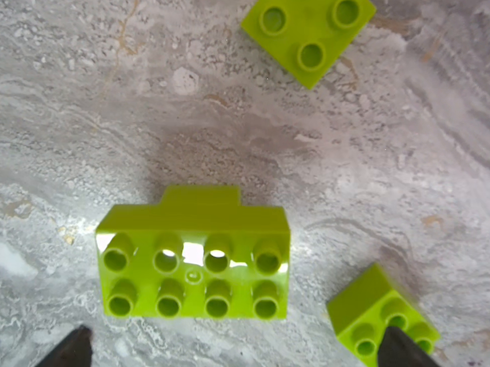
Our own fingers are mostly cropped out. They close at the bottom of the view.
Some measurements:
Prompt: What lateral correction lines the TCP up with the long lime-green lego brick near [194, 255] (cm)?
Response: The lateral shift required before the jaws line up with the long lime-green lego brick near [194, 255] is 1.2 cm to the left.

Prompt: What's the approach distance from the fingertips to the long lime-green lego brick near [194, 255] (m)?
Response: The approach depth from the fingertips to the long lime-green lego brick near [194, 255] is about 0.023 m.

